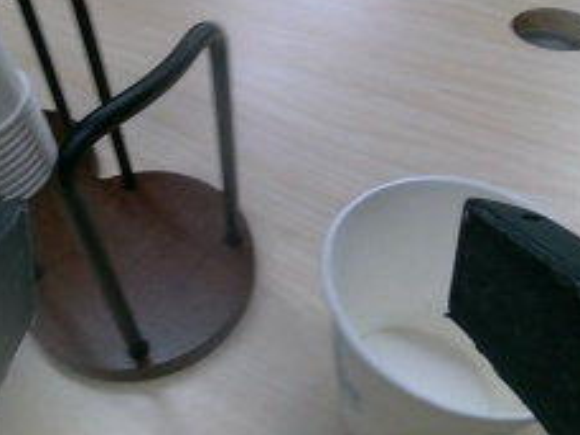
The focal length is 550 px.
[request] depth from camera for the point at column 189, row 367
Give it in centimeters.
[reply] Looking through the camera, the point at column 189, row 367 is about 21.9 centimeters away.
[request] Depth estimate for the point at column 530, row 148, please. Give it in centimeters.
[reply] Relative to the camera, the point at column 530, row 148 sits at a depth of 29.9 centimeters.
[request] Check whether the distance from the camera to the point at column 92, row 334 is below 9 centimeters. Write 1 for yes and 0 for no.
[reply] 0
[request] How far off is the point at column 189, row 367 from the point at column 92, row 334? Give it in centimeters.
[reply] As the crow flies, the point at column 92, row 334 to the point at column 189, row 367 is 4.1 centimeters.
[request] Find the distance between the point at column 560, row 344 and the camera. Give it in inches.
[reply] The point at column 560, row 344 lies at roughly 3.1 inches from the camera.
